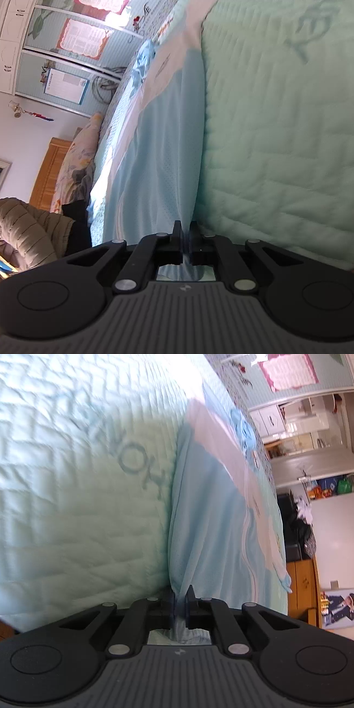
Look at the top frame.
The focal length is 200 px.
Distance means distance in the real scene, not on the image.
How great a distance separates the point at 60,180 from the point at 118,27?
1863mm

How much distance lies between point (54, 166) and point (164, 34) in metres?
1.85

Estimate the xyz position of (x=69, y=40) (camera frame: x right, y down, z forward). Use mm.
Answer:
(-1375, -1701, 1865)

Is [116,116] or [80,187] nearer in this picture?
[116,116]

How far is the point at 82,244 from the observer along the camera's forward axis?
0.74 meters

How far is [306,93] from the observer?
4.08 inches

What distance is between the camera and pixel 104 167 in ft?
2.45

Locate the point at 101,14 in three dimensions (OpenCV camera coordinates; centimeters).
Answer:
(-92.1, -189.1, 168.8)

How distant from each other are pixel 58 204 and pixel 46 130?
1.48m

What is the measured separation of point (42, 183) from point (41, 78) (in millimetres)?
1594

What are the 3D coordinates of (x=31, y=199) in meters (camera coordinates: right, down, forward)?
(-1.378, 0.212, 1.553)

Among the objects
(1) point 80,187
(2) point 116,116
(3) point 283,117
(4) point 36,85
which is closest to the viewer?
(3) point 283,117

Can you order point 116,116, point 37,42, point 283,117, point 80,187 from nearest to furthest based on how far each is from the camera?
1. point 283,117
2. point 116,116
3. point 80,187
4. point 37,42

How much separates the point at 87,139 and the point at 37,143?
1003 millimetres

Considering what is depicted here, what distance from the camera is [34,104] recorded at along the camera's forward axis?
2299 millimetres

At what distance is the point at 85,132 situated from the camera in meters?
1.69

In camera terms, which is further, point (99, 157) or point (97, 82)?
point (97, 82)

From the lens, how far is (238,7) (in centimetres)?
19.5

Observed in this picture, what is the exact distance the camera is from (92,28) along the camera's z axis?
5.928 ft

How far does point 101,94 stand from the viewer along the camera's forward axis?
100.34 inches

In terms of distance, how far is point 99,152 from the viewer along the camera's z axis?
47.36 inches

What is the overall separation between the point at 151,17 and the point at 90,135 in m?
1.56

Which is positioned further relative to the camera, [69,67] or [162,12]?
[69,67]
